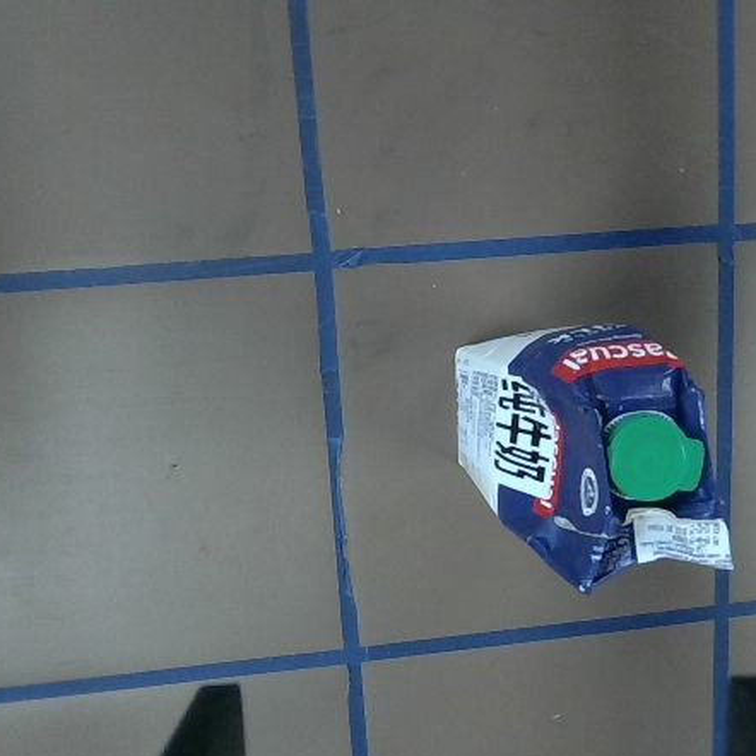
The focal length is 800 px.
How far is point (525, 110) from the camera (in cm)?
44.3
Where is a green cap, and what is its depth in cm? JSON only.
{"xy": [654, 462], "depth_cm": 28.4}
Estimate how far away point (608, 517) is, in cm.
27.9
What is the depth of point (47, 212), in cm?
42.4
